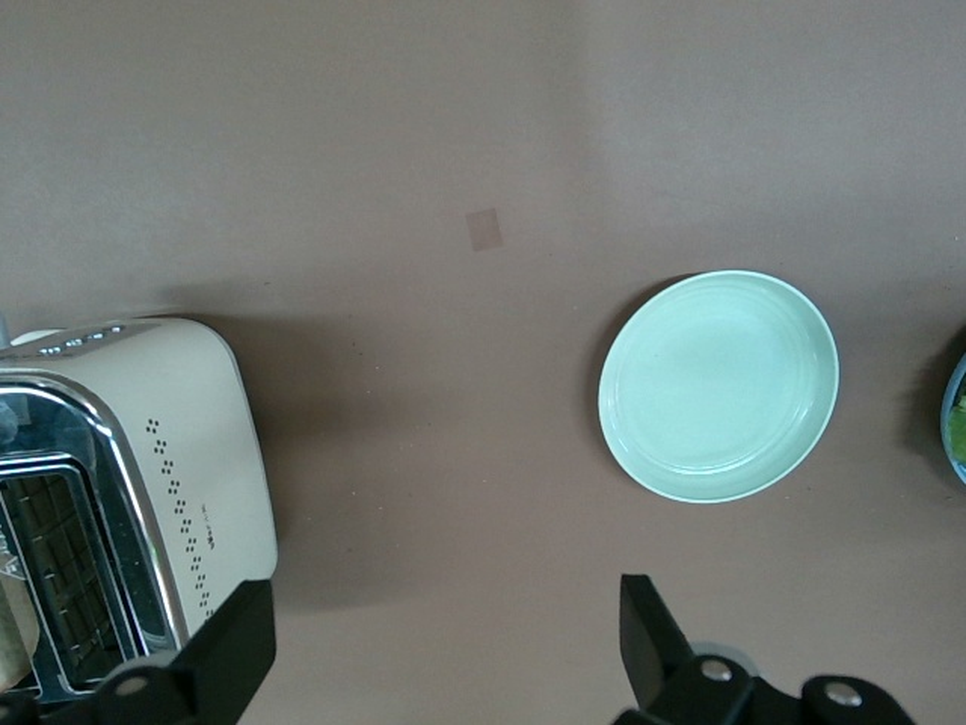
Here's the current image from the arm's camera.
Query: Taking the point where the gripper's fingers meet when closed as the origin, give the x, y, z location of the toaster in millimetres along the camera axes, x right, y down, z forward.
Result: (-181, 18, 151)
